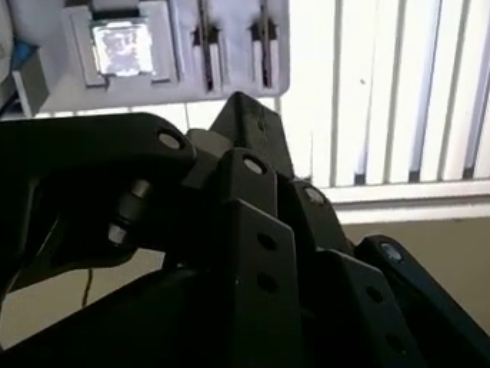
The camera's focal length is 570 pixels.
To grasp the small silver chip, the gripper must open about 0.04 metres.
Looking through the camera, the small silver chip is about 0.35 metres away.
